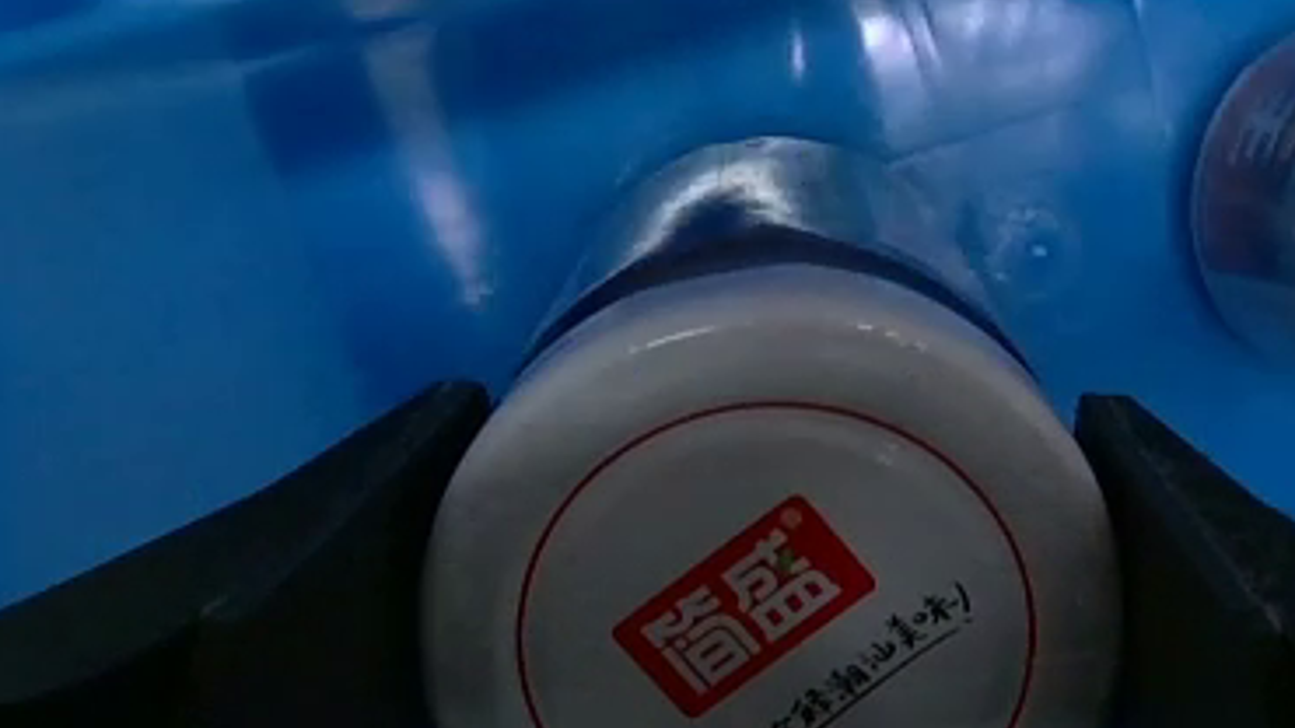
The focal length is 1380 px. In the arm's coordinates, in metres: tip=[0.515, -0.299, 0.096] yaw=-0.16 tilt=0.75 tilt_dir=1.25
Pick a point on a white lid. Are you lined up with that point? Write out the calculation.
White lid: pixel (775, 614)
Spot straight below the gripper: (781, 423)
Gap right in the picture ≈ -0.005 m
Gap up in the picture ≈ -0.007 m
Picture right, in the arm's axes = (cos(yaw), sin(yaw)) = (cos(-0.16), sin(-0.16)) = (0.987, -0.159)
Picture up, in the arm's axes = (-sin(yaw), cos(yaw)) = (0.159, 0.987)
Move = gap right × picture right + gap up × picture up = -0.005 × (0.987, -0.159) + (-0.007) × (0.159, 0.987) = (-0.006, -0.006) m
Target = tip + move = (0.515, -0.299) + (-0.006, -0.006) = (0.509, -0.305) m
Distance to move = √((-0.006)² + (-0.006)²) = 0.008 m
Lined up (within 0.02 m)? 0.008 < 0.02, so yes
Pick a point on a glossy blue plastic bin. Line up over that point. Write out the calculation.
Glossy blue plastic bin: pixel (194, 159)
Spot straight below the gripper: (781, 423)
Gap right in the picture ≈ -0.081 m
Gap up in the picture ≈ 0.024 m
Picture right, in the arm's axes = (cos(yaw), sin(yaw)) = (cos(-0.16), sin(-0.16)) = (0.987, -0.159)
Picture up, in the arm's axes = (-sin(yaw), cos(yaw)) = (0.159, 0.987)
Move = gap right × picture right + gap up × picture up = -0.081 × (0.987, -0.159) + 0.024 × (0.159, 0.987) = (-0.076, 0.037) m
Target = tip + move = (0.515, -0.299) + (-0.076, 0.037) = (0.439, -0.262) m
Distance to move = √((-0.076)² + 0.037²) = 0.085 m
Lined up before the move (within 0.02 m)? 0.085 ≥ 0.02, so no
